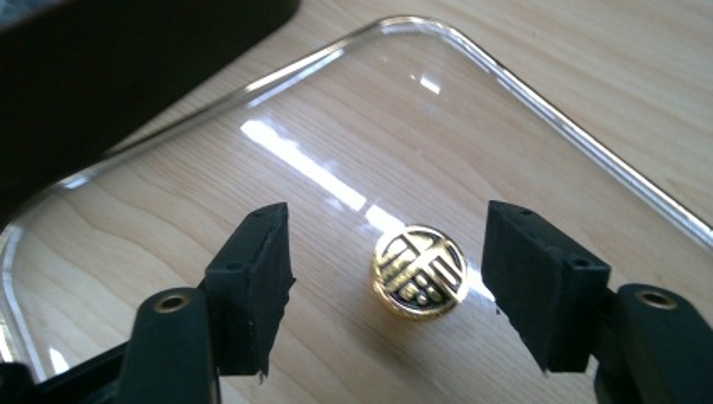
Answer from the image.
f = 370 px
i need the depth for the spot at (27, 219)
About 15.0cm from the camera.
how far the spot at (638, 199) from the spot at (84, 317)
About 24.5cm apart.
what's the real distance the spot at (459, 191) to the spot at (27, 219)
That's roughly 18.6cm.
how far apart the spot at (165, 103) and the spot at (195, 49)
Approximately 3.0cm.
How far into the scene is the spot at (311, 199), counting from the camera?
Estimated at 16.4cm.
